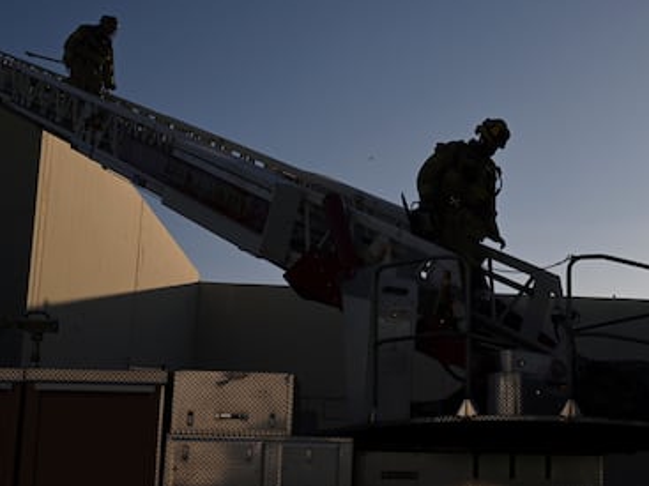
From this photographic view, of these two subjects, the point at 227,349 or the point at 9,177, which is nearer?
the point at 9,177

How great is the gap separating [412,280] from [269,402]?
3.77 feet

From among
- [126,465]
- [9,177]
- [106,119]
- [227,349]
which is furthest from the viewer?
[227,349]

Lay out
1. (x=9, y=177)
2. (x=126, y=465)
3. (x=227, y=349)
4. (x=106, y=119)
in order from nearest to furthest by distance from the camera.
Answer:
(x=126, y=465), (x=106, y=119), (x=9, y=177), (x=227, y=349)

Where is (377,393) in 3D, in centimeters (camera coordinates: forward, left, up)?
(667, -30, -85)

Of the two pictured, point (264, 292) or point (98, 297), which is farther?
point (264, 292)

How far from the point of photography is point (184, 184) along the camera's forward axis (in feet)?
37.0

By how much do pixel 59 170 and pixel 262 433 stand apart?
11.3m

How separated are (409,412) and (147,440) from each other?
4.90 feet

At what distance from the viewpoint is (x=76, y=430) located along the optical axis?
672 cm

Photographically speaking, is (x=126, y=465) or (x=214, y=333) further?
(x=214, y=333)

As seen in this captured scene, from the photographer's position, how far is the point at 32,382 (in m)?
6.77

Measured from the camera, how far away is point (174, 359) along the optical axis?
24.4 metres

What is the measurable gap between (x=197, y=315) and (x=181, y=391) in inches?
782

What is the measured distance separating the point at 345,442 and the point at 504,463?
94 centimetres

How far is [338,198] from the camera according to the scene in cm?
893

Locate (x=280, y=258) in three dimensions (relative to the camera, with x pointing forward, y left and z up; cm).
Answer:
(977, 37, -13)

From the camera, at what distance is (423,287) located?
7.84 metres

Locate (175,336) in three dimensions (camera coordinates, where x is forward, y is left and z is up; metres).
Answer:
(24.45, 3.07, -1.94)

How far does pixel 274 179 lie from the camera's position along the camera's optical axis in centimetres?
1025

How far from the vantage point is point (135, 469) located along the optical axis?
6.69 m

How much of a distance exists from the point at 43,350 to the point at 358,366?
10590 mm

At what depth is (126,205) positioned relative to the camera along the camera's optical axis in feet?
70.6
